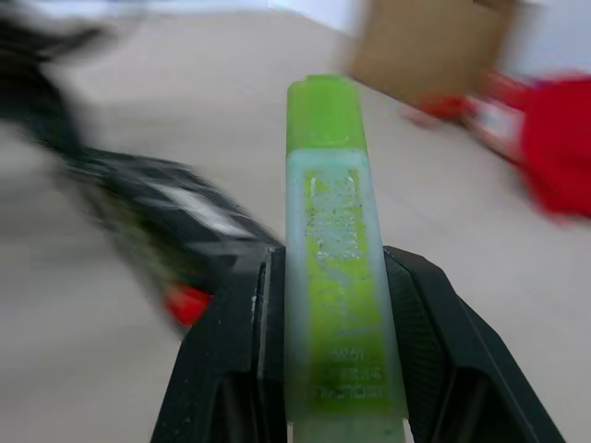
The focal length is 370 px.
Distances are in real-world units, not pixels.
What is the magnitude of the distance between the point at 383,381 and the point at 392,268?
24 millimetres

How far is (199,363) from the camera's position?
0.058 m

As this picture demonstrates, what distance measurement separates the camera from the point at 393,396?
6.8 cm

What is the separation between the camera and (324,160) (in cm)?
9.9

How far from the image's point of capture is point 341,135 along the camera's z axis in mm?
105

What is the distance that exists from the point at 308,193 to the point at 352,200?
0.036 ft

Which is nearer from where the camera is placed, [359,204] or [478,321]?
[478,321]

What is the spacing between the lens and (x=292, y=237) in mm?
85

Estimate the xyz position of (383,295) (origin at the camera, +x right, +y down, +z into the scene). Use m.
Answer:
(0.019, 0.016, 0.076)

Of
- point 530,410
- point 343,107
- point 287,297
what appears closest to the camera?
point 530,410

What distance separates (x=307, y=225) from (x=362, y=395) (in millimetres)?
38

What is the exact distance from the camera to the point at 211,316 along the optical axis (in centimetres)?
6.4

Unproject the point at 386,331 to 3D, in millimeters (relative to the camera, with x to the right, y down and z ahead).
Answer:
(19, 22, 72)

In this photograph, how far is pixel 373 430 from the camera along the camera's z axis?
0.066 metres

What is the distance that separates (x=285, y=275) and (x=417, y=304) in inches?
1.10

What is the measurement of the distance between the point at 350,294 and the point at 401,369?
17 mm

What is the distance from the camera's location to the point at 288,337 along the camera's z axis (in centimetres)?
7.2

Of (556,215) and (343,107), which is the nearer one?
(343,107)

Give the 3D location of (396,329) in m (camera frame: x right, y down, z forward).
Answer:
(0.022, 0.022, 0.074)

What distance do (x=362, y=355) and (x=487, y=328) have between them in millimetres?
23

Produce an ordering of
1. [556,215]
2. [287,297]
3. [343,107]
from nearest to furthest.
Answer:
[287,297] → [343,107] → [556,215]

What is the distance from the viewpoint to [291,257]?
8.2cm
